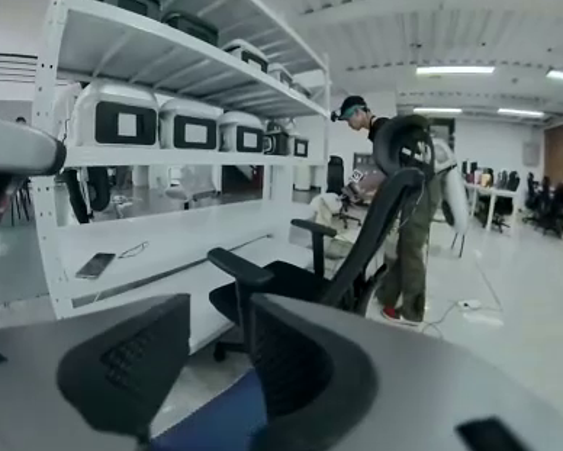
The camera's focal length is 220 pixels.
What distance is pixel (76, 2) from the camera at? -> 20.3 cm
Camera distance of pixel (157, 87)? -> 95.3 cm
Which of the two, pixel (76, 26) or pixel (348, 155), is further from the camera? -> pixel (348, 155)
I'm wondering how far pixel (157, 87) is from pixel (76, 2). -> 81.6 cm
